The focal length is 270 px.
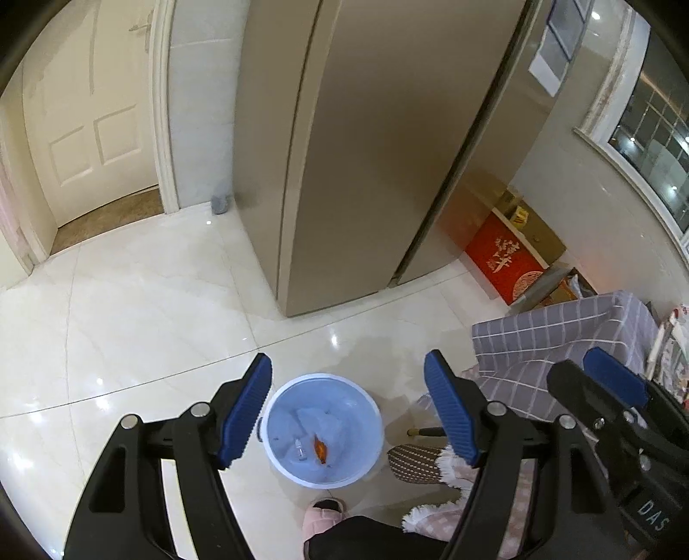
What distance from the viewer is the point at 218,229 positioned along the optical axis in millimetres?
1054

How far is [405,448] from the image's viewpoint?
45.8cm

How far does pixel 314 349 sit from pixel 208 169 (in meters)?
0.935

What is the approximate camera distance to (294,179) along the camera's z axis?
48.9cm

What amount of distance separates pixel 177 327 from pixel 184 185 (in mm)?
689

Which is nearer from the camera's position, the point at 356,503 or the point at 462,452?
the point at 462,452

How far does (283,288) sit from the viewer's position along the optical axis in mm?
759

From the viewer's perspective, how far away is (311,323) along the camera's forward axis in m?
0.904

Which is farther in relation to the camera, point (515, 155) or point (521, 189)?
point (521, 189)

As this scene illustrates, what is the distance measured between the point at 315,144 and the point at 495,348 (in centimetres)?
51.1

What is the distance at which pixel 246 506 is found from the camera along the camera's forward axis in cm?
50.4

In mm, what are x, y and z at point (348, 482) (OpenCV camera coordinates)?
(3, 370, 407)

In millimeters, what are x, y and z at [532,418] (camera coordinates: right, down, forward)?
(250, 175, 261)

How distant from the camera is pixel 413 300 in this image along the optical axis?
1074mm

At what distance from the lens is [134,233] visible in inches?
36.65

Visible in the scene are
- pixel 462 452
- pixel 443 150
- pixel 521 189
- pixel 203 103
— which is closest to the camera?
pixel 462 452

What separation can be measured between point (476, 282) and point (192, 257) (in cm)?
133.0

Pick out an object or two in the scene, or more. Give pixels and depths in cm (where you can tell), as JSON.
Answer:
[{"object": "orange wrapper", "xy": [320, 449], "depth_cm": 62.4}, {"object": "tall gold fridge", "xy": [366, 150], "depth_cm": 47.1}, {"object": "white door", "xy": [90, 112]}, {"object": "light blue trash bin", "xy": [275, 456], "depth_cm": 40.9}]
